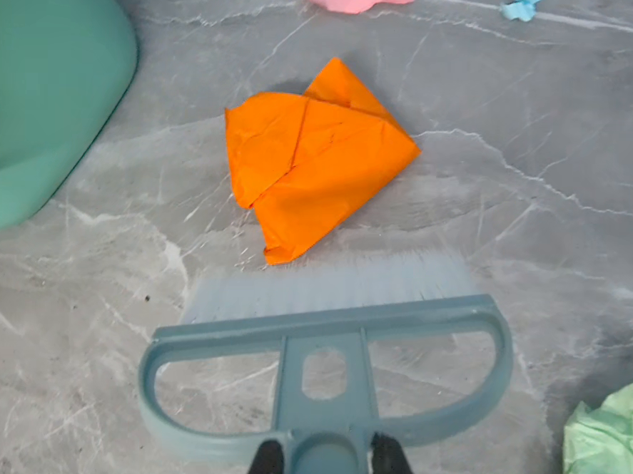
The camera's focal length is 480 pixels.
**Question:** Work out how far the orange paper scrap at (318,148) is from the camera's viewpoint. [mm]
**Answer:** It's about 282 mm away.

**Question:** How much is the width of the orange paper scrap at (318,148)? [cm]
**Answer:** Best guess: 10.1 cm.

